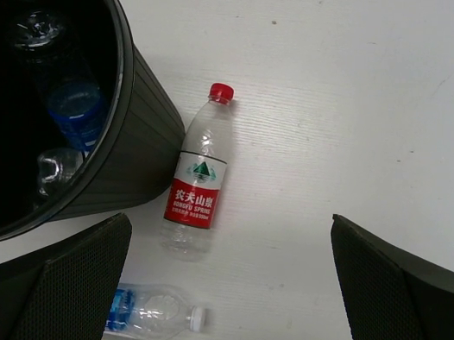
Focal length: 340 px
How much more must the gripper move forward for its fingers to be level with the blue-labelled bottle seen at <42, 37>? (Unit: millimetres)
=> 231 millimetres
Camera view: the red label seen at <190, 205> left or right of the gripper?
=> left
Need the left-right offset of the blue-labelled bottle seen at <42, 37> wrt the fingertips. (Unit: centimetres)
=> 18.9 centimetres left
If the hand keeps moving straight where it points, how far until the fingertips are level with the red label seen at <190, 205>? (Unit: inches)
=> 6.4 inches
